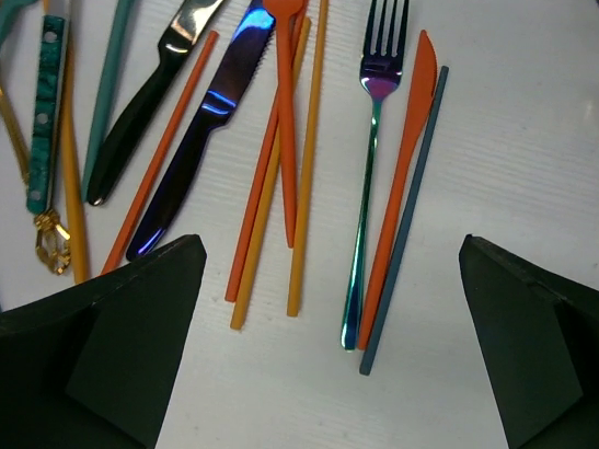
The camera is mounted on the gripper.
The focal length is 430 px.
> Is the strip of image to the left of the blue-grey stick at (404, 221) wider than the strip to its right?
yes
> Sliding the camera sideways to get the orange knife at (404, 167) out of the shot quickest, which way should it move, right or left?
left
